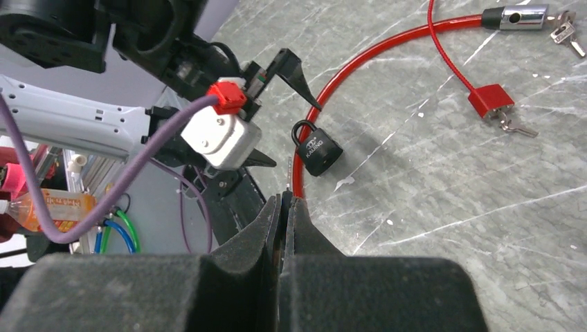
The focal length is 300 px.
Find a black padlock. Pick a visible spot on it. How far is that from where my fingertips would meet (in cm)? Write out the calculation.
Where the fingertips would meet: pixel (287, 202), depth ≈ 14.9 cm
Black padlock: pixel (320, 150), depth ≈ 42.6 cm
Forward = object depth - fingertip depth = 42.6 - 14.9 = 27.7 cm
Right of the fingertips ≈ 3.7 cm
Down from the fingertips ≈ -3.9 cm
Total distance = √(forward² + right² + down²) = √(27.7² + 3.7² + (-3.9)²) = 28.2 cm
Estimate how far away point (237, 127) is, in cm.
21.5
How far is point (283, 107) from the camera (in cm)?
52.4
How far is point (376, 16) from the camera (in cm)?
45.8
